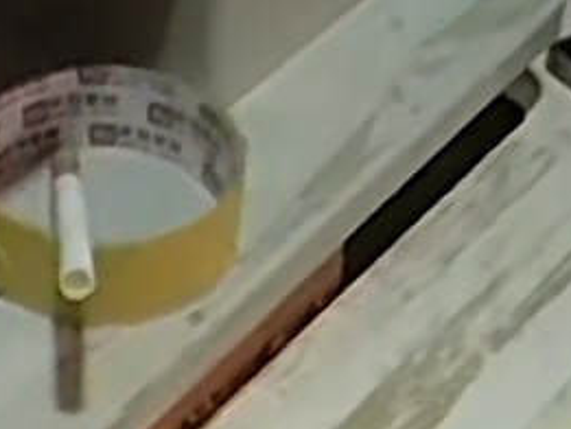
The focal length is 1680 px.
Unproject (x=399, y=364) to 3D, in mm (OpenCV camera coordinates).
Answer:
(36, 48, 551)

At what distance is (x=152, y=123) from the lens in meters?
0.516

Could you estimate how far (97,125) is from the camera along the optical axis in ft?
1.716

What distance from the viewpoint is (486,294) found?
0.569 meters

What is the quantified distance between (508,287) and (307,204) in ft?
0.312

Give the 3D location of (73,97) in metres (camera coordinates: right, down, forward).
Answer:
(-0.065, -0.036, 0.514)

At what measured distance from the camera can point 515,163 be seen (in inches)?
24.98

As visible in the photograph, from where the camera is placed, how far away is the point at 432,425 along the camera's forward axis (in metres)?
0.523

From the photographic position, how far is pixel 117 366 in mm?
455

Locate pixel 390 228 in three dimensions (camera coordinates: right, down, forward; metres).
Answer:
(0.035, 0.005, 0.577)

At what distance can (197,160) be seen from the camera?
0.510 m

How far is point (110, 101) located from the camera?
20.20 inches

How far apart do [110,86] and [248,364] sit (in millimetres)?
98

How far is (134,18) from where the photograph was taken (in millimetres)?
521

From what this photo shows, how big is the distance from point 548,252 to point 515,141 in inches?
2.77
